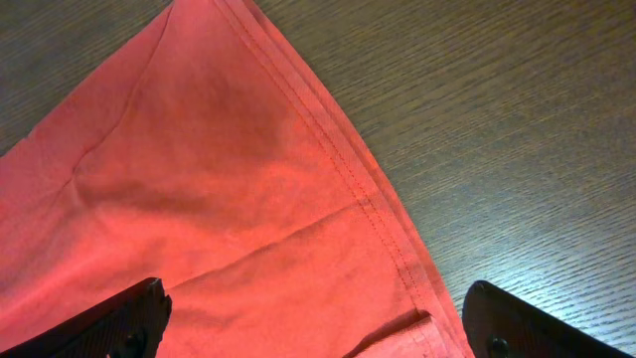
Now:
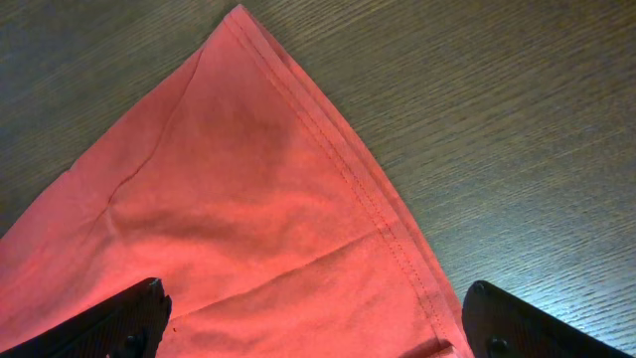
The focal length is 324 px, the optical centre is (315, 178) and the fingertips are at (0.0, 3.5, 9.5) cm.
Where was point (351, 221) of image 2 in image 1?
[330, 192]
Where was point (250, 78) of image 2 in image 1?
[222, 40]
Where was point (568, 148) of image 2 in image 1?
[545, 114]
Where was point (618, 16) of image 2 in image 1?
out of view
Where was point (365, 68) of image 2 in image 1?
[339, 32]
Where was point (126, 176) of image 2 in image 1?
[91, 145]
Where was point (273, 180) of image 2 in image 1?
[249, 150]
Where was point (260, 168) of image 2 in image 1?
[236, 137]
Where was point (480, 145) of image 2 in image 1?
[457, 113]
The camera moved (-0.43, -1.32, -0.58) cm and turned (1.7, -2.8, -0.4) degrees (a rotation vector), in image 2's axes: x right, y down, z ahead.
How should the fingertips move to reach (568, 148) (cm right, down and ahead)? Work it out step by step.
Match in image 1: (545, 114)
Lens distortion: small
With the camera's turn undone = (545, 114) rotated by (-1.7, 2.8, 0.4) degrees = (569, 123)
Parallax in y = 123 − 148 = -25 px
Pixels from centre = 123 − 178 = -55 px
Depth = (focal length × move down − pixels from centre × move ahead) ÷ parallax = (324 × (-1.32) − (-55) × (-0.58)) ÷ (-25) = (-427.68 − 31.9) ÷ (-25) = -459.58 ÷ (-25) = 18.4 cm
Right of the camera ≈ 14.6 cm
Down from the camera ≈ -1.7 cm
Offset = (right, down, depth) − fingertips = (14.6, -1.7, 18.4) − (0.0, 3.5, 9.5) = (14.6, -5.2, 8.9) cm
Is that point where the fingertips would close? no
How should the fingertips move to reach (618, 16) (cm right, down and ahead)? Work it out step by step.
Match in image 1: out of view, so can't triangulate
Estimated depth ≈ 18.2 cm
Right of the camera ≈ 17.2 cm
Down from the camera ≈ -9.2 cm
Offset = (right, down, depth) − fingertips = (17.2, -9.2, 18.2) − (0.0, 3.5, 9.5) = (17.2, -12.7, 8.7) cm
Is that point where the fingertips would close? no
